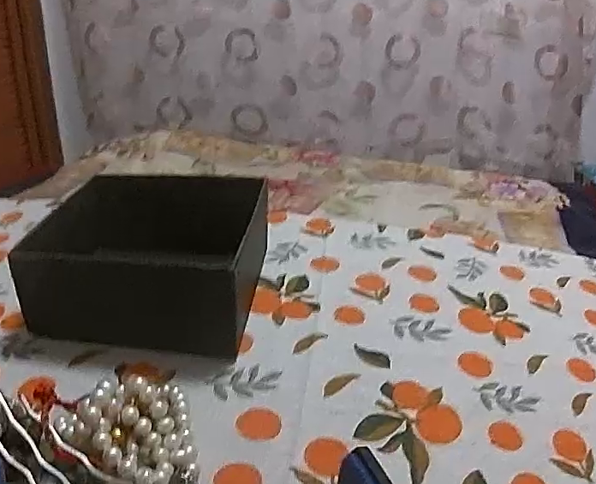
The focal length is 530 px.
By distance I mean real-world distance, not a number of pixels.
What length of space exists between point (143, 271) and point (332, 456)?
0.417ft

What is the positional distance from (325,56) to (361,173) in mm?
889

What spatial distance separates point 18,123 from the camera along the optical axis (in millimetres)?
1260

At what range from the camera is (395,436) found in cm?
23.3

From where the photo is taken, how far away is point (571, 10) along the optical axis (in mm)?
1787

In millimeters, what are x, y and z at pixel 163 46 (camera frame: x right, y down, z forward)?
(-539, -860, 2130)

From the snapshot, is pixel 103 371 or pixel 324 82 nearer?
pixel 103 371

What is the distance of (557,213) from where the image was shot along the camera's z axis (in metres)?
1.242

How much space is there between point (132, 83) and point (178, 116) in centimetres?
26.0

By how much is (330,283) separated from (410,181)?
1.085 m

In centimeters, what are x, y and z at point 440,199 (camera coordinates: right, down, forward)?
(36.0, -11.2, 129.0)

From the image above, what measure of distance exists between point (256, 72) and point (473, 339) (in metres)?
2.009

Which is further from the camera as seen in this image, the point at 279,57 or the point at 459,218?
the point at 279,57

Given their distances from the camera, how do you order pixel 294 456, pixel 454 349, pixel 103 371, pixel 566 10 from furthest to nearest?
1. pixel 566 10
2. pixel 454 349
3. pixel 103 371
4. pixel 294 456

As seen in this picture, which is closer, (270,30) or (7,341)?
(7,341)

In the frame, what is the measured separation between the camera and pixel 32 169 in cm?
133.2

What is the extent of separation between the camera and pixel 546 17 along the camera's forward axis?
182.9 centimetres

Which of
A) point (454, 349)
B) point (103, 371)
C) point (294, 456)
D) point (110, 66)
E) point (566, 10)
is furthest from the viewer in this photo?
point (110, 66)

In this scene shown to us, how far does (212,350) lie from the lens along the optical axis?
0.273m

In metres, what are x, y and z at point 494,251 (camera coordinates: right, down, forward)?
(0.161, 0.003, 0.409)

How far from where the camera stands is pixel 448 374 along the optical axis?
0.903 feet

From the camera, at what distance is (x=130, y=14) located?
2079mm

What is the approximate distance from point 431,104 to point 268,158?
3.139 ft
